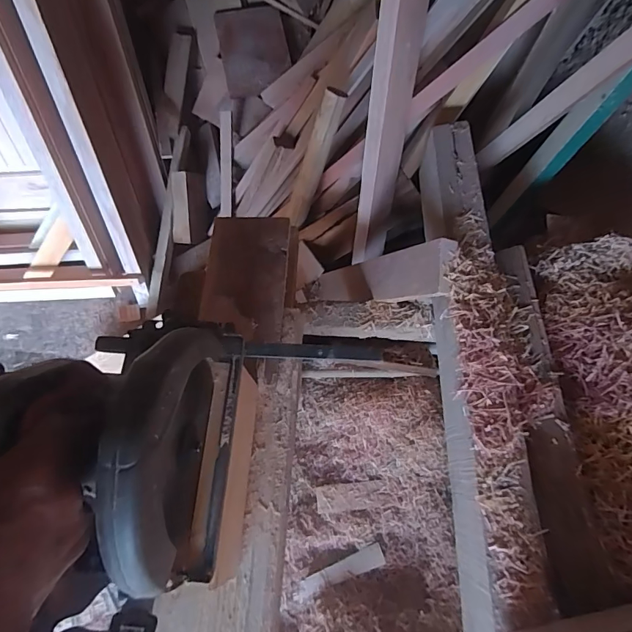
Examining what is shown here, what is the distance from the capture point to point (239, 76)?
51.31 inches

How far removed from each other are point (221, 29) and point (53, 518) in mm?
1458

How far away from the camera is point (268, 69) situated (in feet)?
4.168

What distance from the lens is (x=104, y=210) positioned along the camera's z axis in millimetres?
1073

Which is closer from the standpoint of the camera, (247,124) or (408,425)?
(408,425)

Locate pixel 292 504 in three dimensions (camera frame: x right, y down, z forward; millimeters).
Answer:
(-59, 482, 1070)

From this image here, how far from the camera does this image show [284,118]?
115.2cm

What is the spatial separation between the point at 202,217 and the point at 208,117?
0.344 meters

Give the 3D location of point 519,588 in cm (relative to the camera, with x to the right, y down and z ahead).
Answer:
(21.7, 29.0, 44.7)

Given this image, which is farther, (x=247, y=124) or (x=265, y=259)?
(x=247, y=124)

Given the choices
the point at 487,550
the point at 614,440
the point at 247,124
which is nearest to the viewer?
the point at 487,550

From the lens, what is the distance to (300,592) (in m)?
1.018

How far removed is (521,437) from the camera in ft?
1.652

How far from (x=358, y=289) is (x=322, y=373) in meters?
0.336

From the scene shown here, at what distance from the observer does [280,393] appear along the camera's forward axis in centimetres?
55.0

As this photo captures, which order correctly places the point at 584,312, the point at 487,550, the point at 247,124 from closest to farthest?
the point at 487,550
the point at 584,312
the point at 247,124

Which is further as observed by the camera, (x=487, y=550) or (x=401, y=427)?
(x=401, y=427)

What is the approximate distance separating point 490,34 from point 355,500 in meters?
0.999

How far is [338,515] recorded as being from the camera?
1.059 m

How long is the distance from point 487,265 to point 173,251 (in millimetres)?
962

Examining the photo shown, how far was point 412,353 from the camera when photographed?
88.1 centimetres

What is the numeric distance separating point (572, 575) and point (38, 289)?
4.476 feet

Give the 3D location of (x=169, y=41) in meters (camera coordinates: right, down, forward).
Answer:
(-0.465, -0.873, 1.334)
